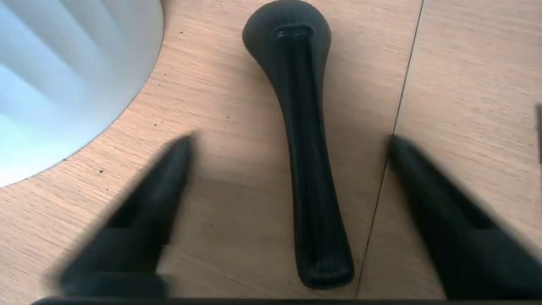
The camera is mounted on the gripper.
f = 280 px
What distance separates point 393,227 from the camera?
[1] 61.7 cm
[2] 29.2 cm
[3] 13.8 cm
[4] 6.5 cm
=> 3
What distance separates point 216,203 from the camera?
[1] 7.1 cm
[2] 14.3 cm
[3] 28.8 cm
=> 2
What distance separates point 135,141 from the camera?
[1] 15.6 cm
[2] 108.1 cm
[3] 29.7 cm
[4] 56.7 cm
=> 1
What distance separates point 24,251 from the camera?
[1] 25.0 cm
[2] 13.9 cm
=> 2
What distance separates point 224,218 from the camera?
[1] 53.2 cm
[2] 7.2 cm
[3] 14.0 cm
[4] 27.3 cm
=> 3
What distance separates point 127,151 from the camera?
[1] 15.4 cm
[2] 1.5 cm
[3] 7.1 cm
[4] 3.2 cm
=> 1
